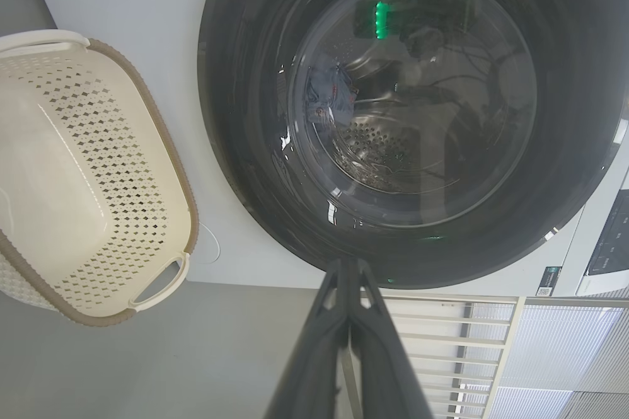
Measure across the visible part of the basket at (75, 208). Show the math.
True span ~ 28.3 cm
Edge pixels: (75, 33), (75, 321)
Apparent span = 321 - 33 = 288 px
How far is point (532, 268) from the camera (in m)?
0.449
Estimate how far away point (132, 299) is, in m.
0.358
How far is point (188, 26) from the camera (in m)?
0.336
